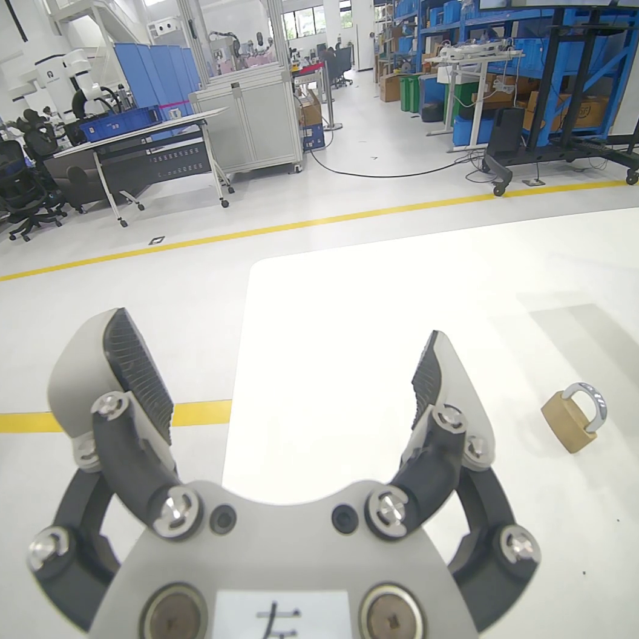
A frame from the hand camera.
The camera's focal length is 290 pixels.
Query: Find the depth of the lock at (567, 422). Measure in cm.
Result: approximately 23.9 cm
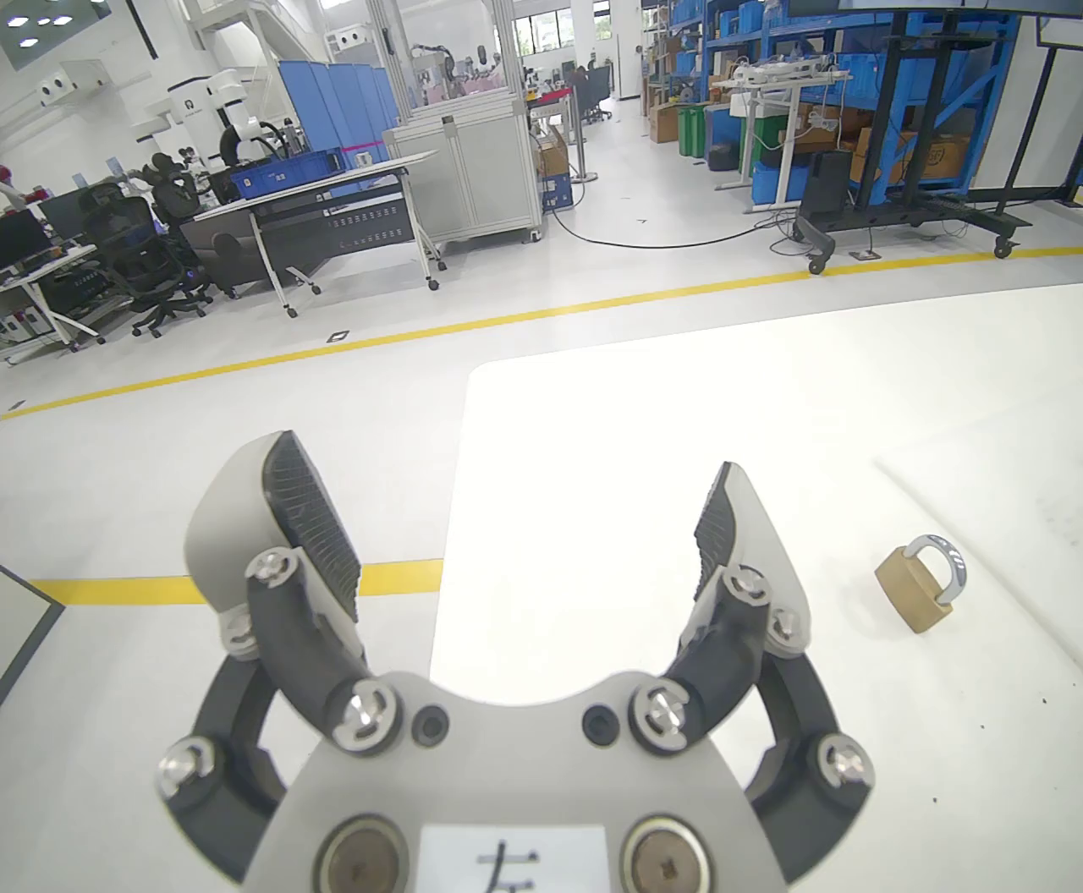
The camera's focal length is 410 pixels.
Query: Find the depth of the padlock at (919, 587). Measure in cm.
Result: approximately 23.4 cm
